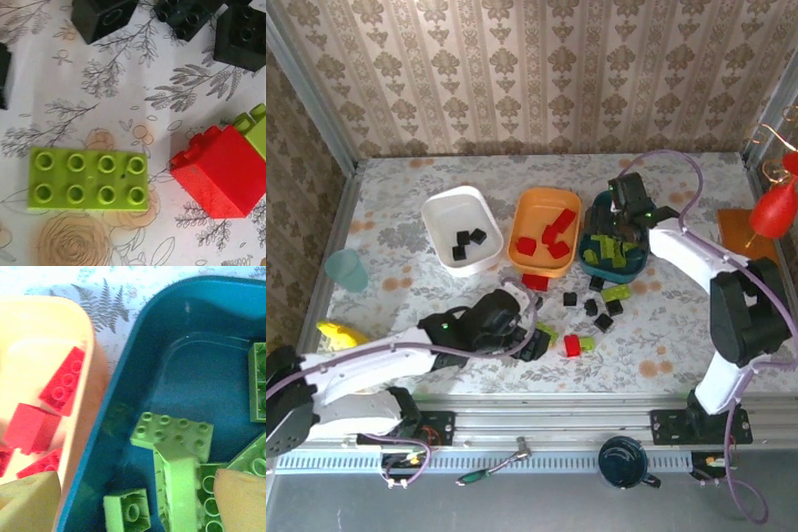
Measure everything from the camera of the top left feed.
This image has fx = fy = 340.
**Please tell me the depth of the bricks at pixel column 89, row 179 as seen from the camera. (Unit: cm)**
Roughly 17.5 cm.

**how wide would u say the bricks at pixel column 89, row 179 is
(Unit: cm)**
It measures about 3.1 cm.

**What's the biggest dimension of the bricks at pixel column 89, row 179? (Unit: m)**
Roughly 0.063 m.

